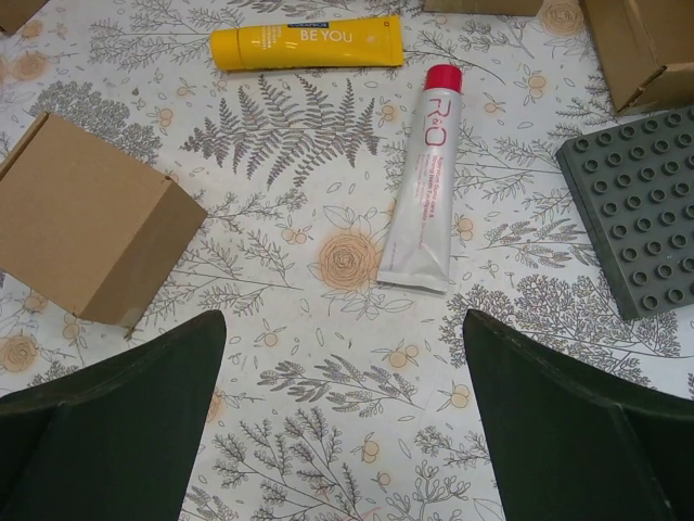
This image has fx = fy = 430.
If a loop walks image rows from top to bottom, which of the white tube or the red cap at x=441, y=76 does it hit first?
the red cap
Bucketing x into two bins where bin 0 is the left half, which does the box at x=98, y=227 fall in, column 1 or column 0?
column 0
In a list sorted by decreasing x-coordinate, would an object exactly at the image centre come after or before the box at x=98, y=227?
before
